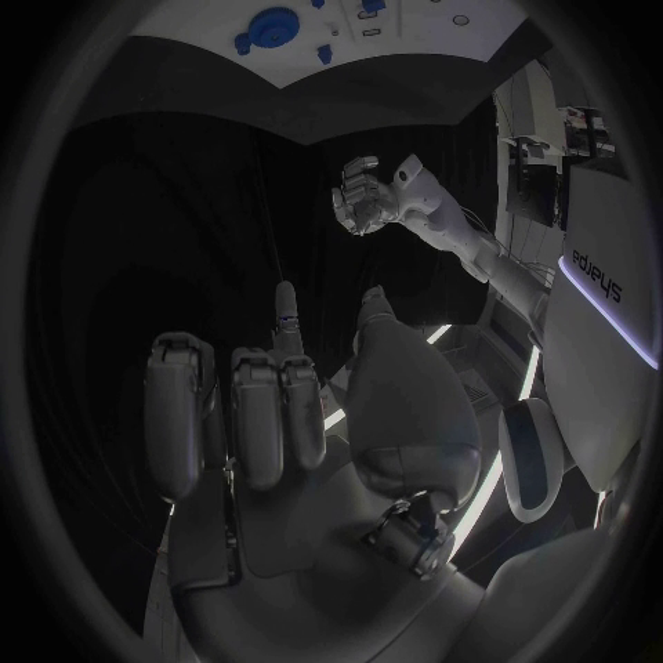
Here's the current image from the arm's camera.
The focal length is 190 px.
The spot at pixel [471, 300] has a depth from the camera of 125.6 centimeters.
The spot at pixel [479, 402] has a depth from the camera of 199.7 centimeters.
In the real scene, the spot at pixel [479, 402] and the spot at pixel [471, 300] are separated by 155.9 centimeters, point to point.
